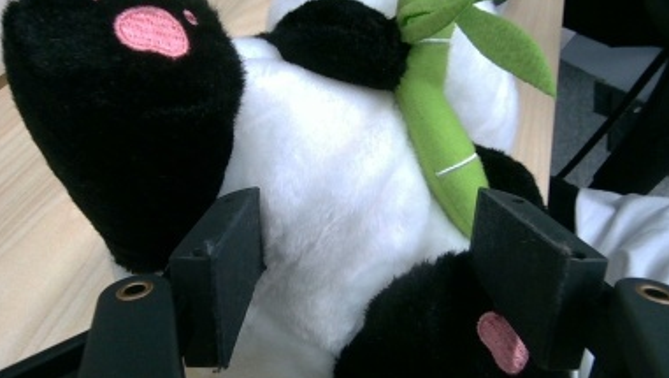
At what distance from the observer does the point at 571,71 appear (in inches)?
54.60

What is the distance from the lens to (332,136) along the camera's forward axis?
12.2 centimetres

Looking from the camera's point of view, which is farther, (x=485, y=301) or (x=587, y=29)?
(x=587, y=29)

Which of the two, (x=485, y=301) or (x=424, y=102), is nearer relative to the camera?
(x=485, y=301)

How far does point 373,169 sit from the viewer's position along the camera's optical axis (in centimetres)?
12.4

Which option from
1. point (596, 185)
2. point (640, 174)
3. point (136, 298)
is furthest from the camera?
point (596, 185)

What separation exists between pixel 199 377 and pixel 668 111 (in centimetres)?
48.4

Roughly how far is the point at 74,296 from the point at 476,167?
0.616ft

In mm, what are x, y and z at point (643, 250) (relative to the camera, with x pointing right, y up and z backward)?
(233, -46, -286)

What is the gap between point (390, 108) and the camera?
0.133 meters

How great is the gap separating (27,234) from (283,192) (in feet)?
0.559

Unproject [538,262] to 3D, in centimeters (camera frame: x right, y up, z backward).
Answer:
(3.8, -1.4, -7.1)

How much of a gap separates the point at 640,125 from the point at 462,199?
1.450ft

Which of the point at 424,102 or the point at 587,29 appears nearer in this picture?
the point at 424,102

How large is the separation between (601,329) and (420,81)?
9.2cm

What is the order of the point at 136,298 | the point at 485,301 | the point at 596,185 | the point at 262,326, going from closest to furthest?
the point at 136,298 → the point at 485,301 → the point at 262,326 → the point at 596,185

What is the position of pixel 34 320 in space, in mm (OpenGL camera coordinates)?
(-137, -60, -172)

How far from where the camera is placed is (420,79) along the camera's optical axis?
0.131m

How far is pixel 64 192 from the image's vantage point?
8.06 inches

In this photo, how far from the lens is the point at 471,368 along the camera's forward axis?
0.274 feet

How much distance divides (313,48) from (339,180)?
0.156ft

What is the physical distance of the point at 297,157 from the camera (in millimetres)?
116

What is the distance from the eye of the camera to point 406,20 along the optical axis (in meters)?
0.131
